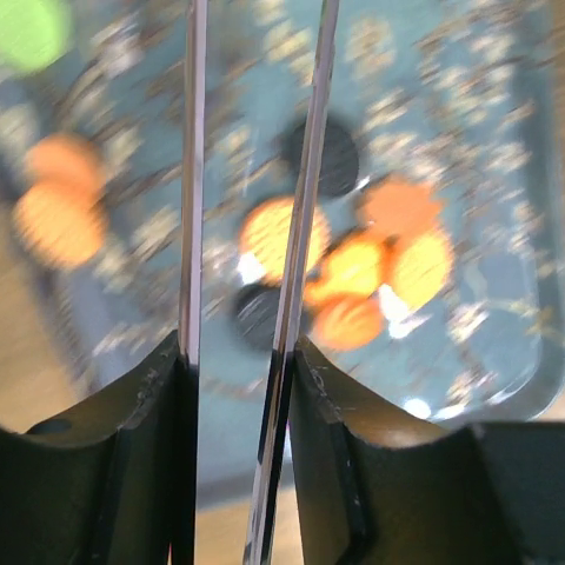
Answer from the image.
If this image were projected onto a see-through screen, is the round orange cookie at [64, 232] on the right or left for viewers behind the screen?
Answer: right
The round orange cookie would end up on which side, left or right, if the picture were turned through 360°?
Answer: left
